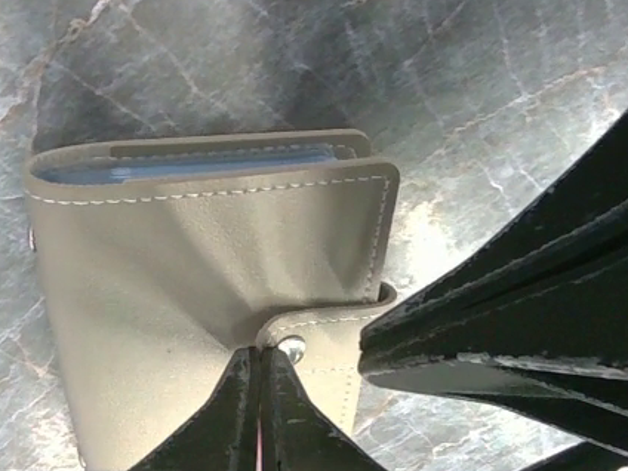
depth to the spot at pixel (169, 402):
153mm
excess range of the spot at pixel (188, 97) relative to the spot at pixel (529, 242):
31mm
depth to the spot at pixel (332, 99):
144mm
